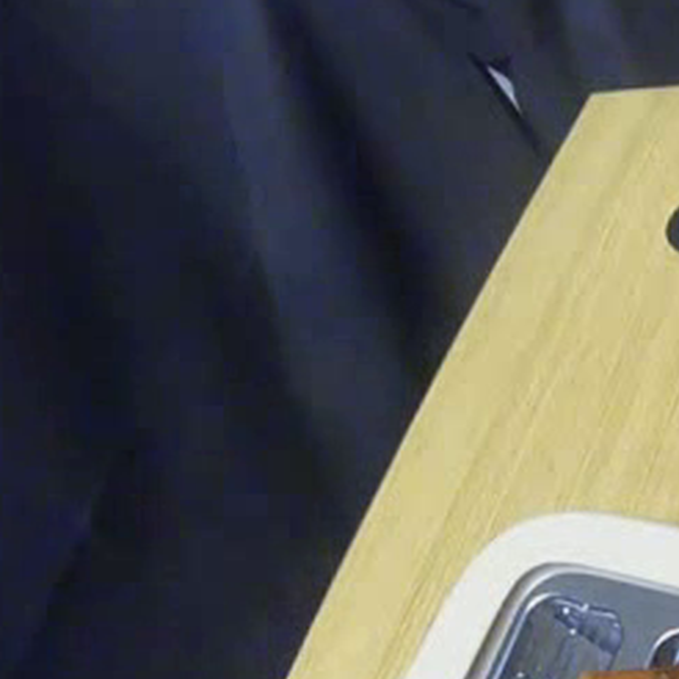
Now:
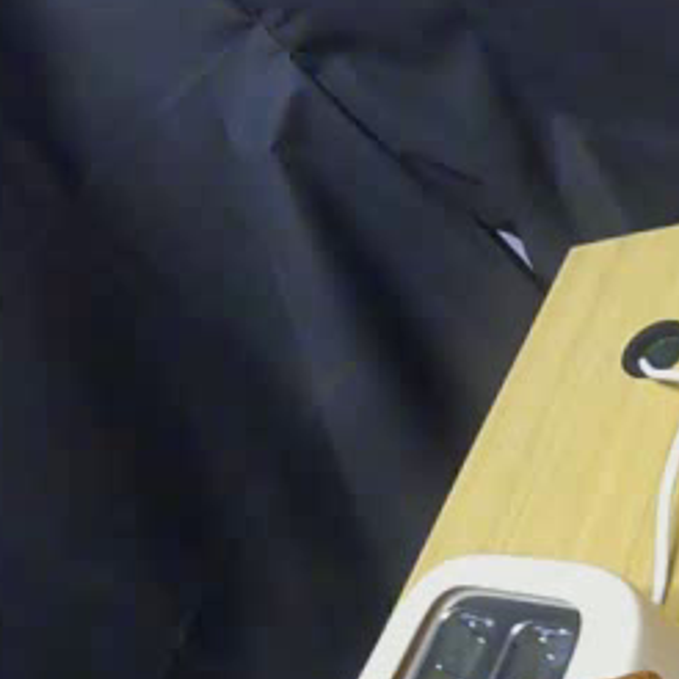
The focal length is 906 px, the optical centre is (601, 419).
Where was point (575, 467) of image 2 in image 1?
[608, 359]
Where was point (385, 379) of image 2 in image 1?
[344, 228]
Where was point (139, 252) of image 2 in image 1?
[69, 70]
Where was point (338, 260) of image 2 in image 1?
[298, 92]
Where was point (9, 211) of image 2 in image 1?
out of view
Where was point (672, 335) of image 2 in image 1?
out of view
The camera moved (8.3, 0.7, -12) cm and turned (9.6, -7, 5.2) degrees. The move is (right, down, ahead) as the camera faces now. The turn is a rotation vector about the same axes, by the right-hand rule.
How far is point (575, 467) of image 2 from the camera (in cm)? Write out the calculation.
Same point in image 1: (608, 359)
Lens distortion: too large to triangulate
Depth ≈ 62.2 cm
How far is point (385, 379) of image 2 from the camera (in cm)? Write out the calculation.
Same point in image 1: (344, 228)
Lens distortion: too large to triangulate
Depth ≈ 104.5 cm
